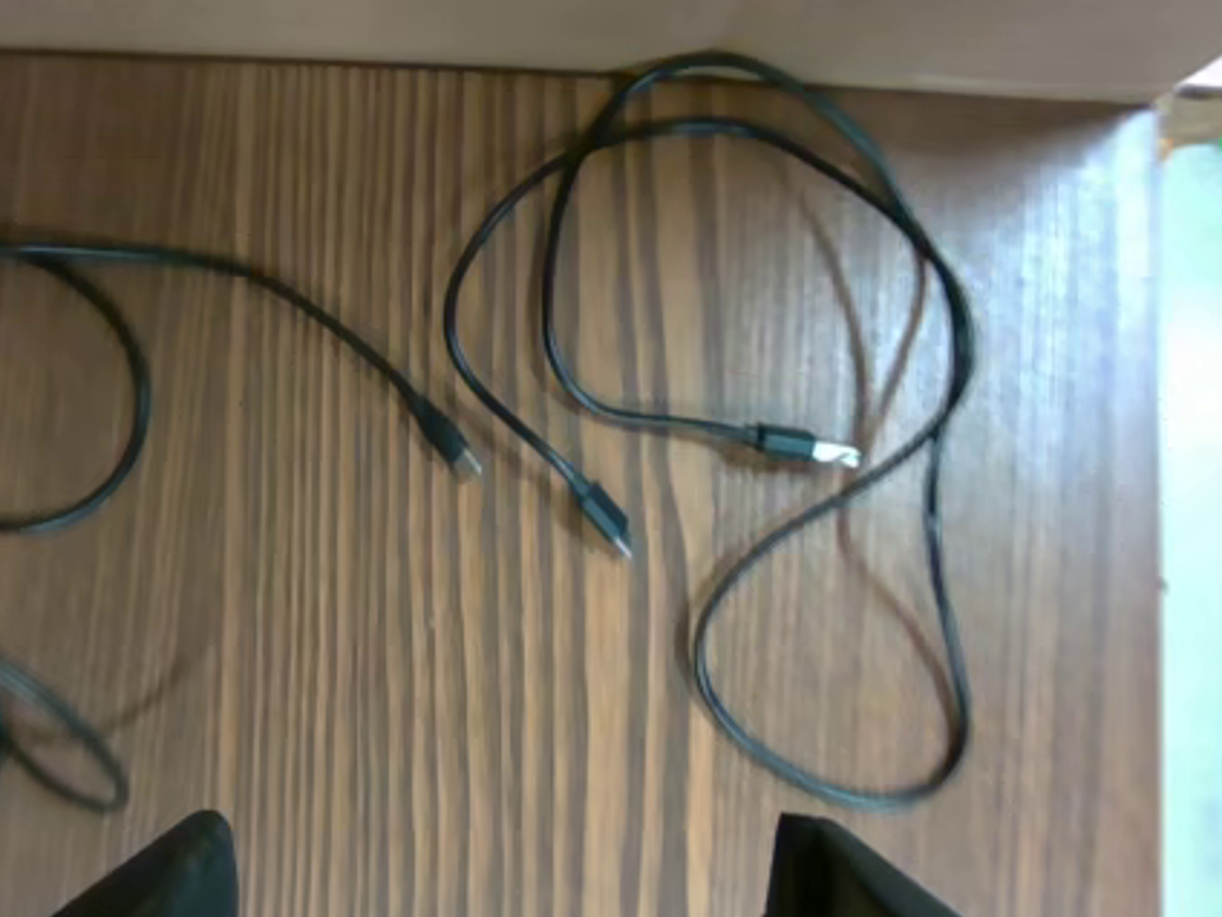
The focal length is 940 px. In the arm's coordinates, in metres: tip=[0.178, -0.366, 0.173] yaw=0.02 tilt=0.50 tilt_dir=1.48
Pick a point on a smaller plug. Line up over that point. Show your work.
Smaller plug: at (442, 431)
Where the gripper would land: (485, 678)
Error right in the image ≈ -0.014 m
Error up in the image ≈ 0.072 m
Image right, in the arm's axes = (cos(yaw), sin(yaw)) = (cos(0.02), sin(0.02)) = (1.000, 0.020)
Image up, in the arm's axes = (-sin(yaw), cos(yaw)) = (-0.020, 1.000)
Move = error right * image right + error up * image up = -0.014 * (1.000, 0.020) + 0.072 * (-0.020, 1.000) = (-0.015, 0.072) m
Target = tip + move = (0.178, -0.366) + (-0.015, 0.072) = (0.163, -0.294) m
Length of the move = sqrt((-0.015)^2 + 0.072^2) = 0.074 m
Lined up to begin with (within 0.02 m)? 0.074 >= 0.02, so no
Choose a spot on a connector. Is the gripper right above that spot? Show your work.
Connector: at (794, 445)
Where the gripper would land: (485, 678)
Error right in the image ≈ 0.090 m
Error up in the image ≈ 0.068 m
Image right, in the arm's axes = (cos(yaw), sin(yaw)) = (cos(0.02), sin(0.02)) = (1.000, 0.020)
Image up, in the arm's axes = (-sin(yaw), cos(yaw)) = (-0.020, 1.000)
Move = error right * image right + error up * image up = 0.090 * (1.000, 0.020) + 0.068 * (-0.020, 1.000) = (0.089, 0.070) m
Target = tip + move = (0.178, -0.366) + (0.089, 0.070) = (0.267, -0.296) m
Length of the move = sqrt(0.089^2 + 0.070^2) = 0.113 m
Lined up (within 0.02 m)? 0.113 >= 0.02, so no
